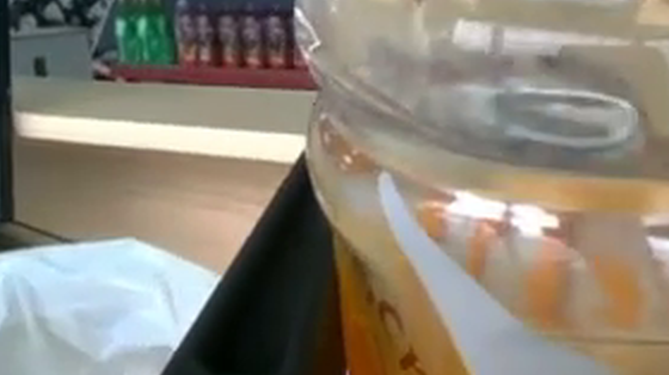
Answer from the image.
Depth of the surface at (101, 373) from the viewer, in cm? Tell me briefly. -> The surface at (101, 373) appears at a camera distance of 49.2 centimeters.
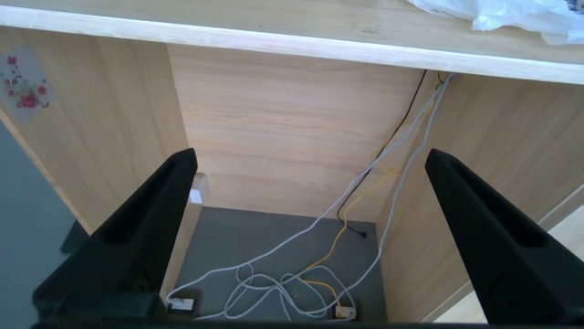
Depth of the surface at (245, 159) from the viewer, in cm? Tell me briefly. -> The surface at (245, 159) appears at a camera distance of 108.2 centimeters.
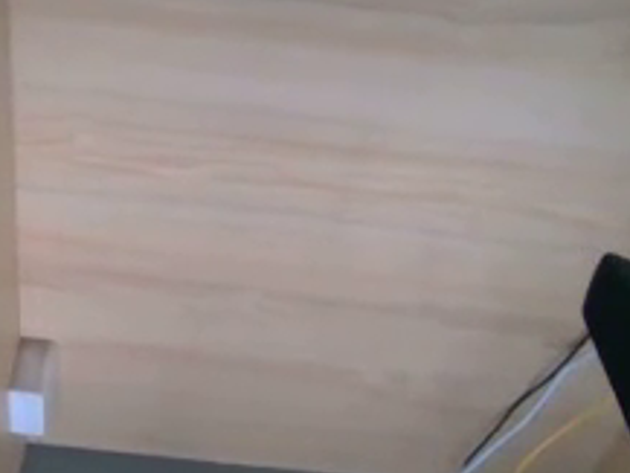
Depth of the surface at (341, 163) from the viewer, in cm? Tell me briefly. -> The surface at (341, 163) appears at a camera distance of 96.1 centimeters.
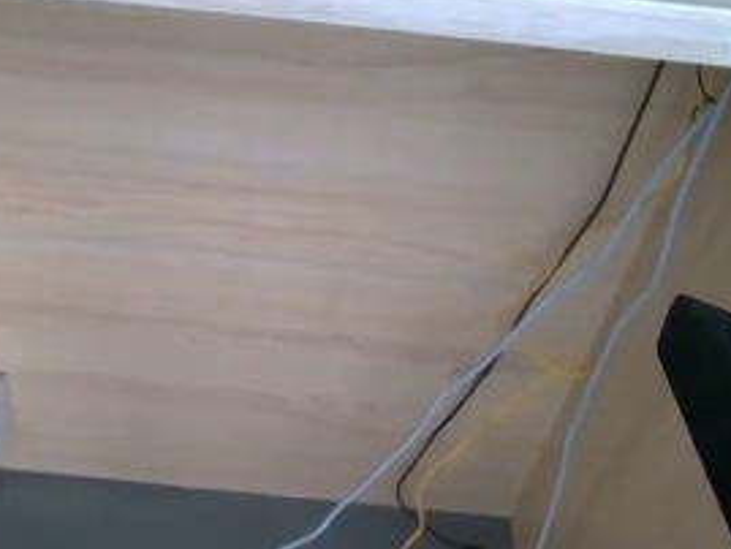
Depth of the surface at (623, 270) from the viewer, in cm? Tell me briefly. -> The surface at (623, 270) appears at a camera distance of 97.6 centimeters.
